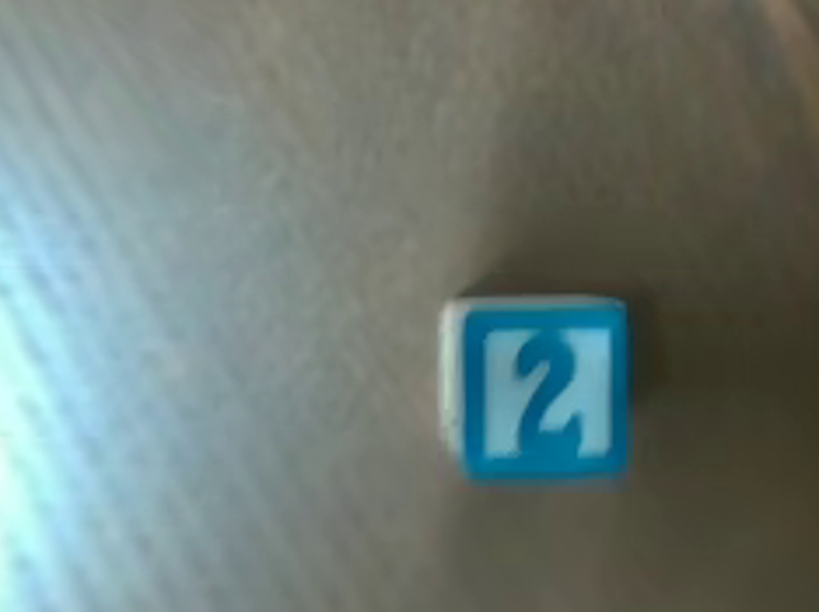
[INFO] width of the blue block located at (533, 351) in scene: 3.2 cm.
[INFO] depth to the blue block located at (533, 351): 20.0 cm.
